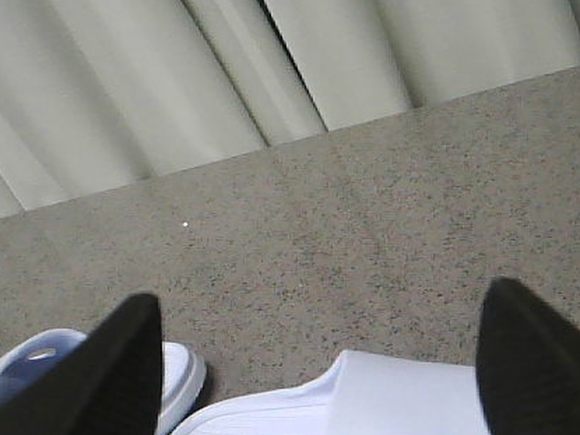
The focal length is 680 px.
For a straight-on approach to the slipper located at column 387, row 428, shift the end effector 1.2 inches right and 5.9 inches down.
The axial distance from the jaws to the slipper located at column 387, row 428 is 5.5 inches.
